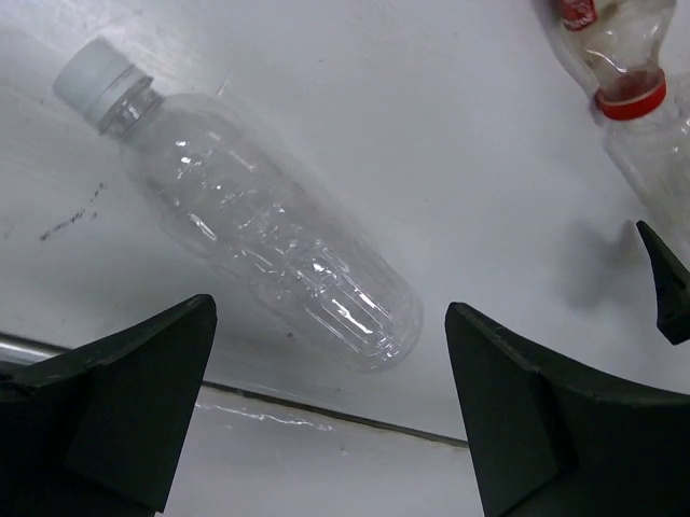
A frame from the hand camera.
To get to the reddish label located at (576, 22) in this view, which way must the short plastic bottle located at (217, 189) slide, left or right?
right
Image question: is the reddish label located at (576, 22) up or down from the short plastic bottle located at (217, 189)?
up
